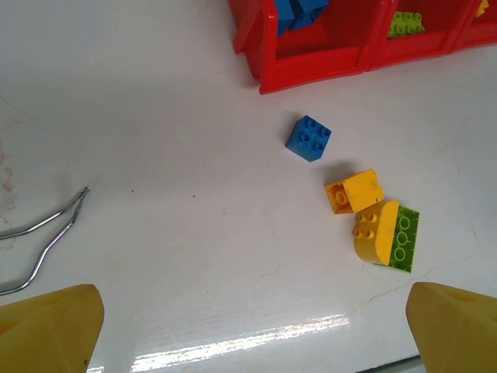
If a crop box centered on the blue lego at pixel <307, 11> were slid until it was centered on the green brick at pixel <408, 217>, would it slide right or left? Right.
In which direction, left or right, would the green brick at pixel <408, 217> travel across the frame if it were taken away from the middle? Right.
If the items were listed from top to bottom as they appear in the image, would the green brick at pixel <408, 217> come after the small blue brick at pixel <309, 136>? Yes.
